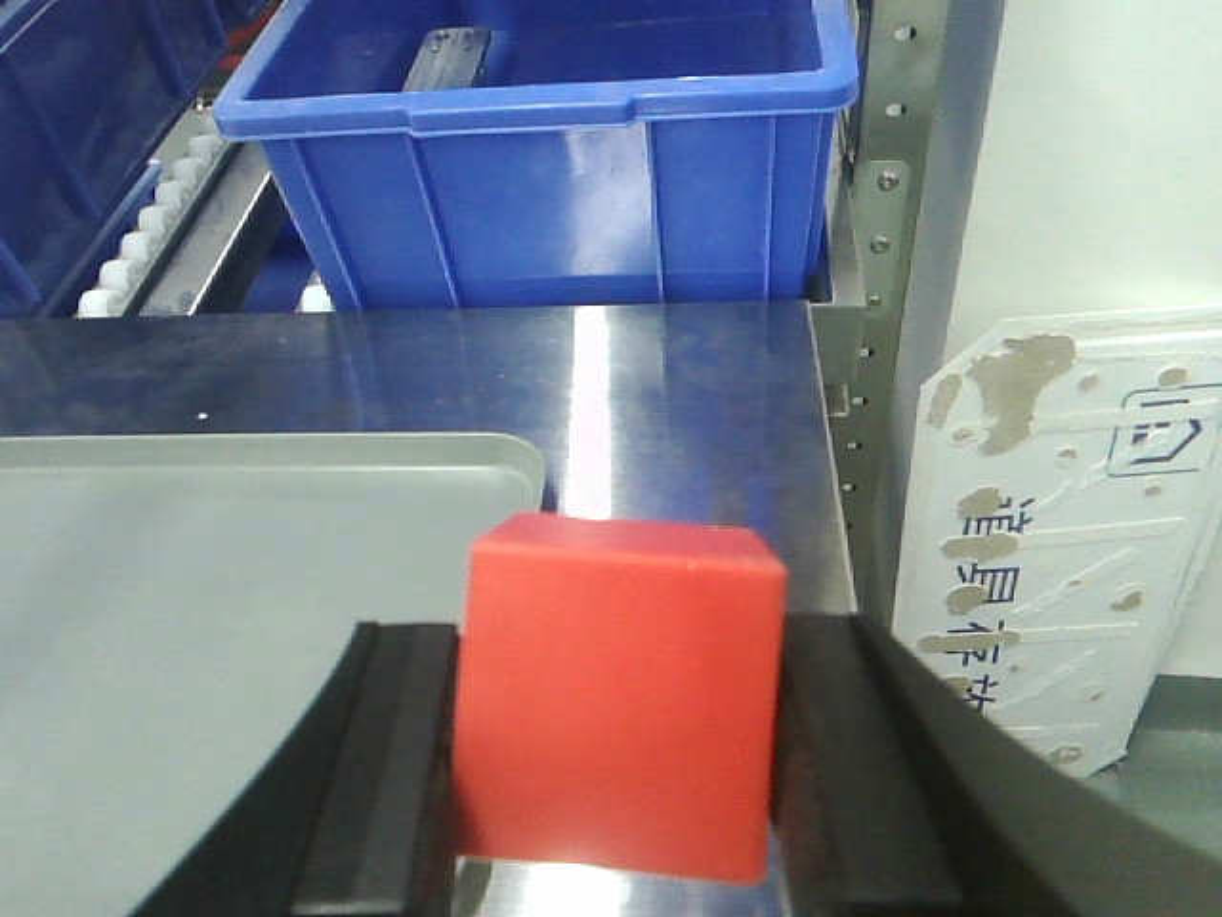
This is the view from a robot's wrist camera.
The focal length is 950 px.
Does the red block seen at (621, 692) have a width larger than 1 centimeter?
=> yes
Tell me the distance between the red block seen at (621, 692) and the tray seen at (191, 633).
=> 36.4 centimeters
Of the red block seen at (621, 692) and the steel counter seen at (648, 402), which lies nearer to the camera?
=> the red block
